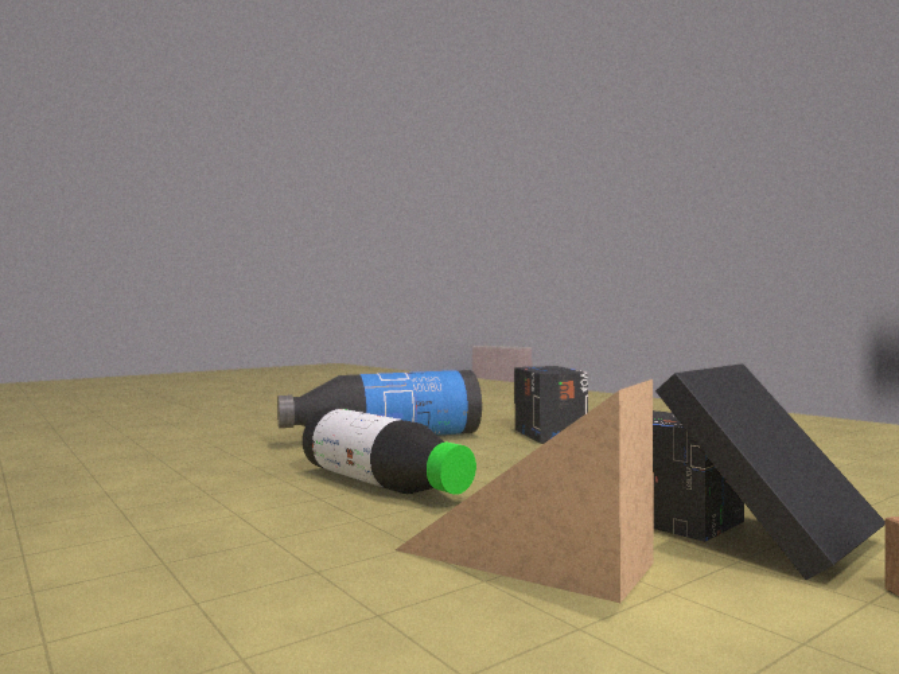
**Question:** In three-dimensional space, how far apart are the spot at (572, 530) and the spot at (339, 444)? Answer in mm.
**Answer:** 217 mm.

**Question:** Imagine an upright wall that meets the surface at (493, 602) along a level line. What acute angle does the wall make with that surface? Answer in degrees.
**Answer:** 90 degrees.

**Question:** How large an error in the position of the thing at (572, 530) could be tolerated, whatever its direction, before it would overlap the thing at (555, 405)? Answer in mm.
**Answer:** 238 mm.

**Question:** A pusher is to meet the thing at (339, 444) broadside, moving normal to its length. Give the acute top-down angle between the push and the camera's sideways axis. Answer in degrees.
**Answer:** 43 degrees.

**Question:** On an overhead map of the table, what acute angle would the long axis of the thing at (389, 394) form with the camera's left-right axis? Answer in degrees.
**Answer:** 19 degrees.

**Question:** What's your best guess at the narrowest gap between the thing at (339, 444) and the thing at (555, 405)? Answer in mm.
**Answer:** 164 mm.

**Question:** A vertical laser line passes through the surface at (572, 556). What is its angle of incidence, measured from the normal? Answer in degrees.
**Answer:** 90 degrees.

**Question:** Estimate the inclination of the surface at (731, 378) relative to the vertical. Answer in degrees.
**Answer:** 42 degrees.

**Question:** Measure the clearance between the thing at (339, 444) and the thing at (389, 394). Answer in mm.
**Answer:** 61 mm.

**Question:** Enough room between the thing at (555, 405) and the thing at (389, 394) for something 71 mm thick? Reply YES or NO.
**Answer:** NO.

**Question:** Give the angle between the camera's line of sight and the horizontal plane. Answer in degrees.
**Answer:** 2 degrees.

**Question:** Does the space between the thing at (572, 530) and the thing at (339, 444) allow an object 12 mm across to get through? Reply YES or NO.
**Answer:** YES.

